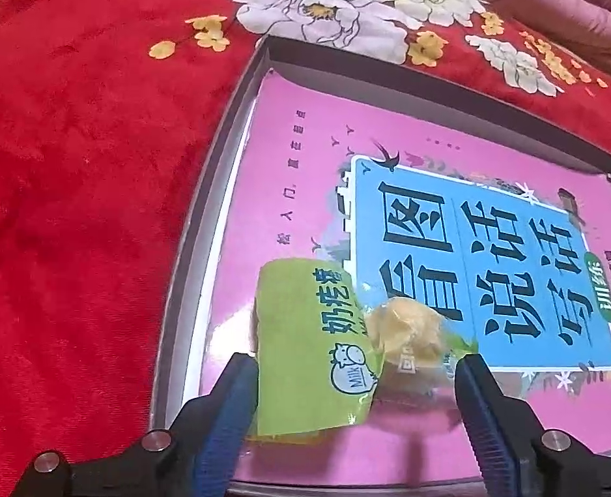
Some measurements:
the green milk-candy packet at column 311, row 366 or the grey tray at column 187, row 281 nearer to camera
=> green milk-candy packet
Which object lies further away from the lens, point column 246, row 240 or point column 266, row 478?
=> point column 246, row 240
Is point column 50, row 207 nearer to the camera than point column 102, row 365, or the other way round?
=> point column 102, row 365
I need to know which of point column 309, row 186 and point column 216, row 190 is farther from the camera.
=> point column 309, row 186
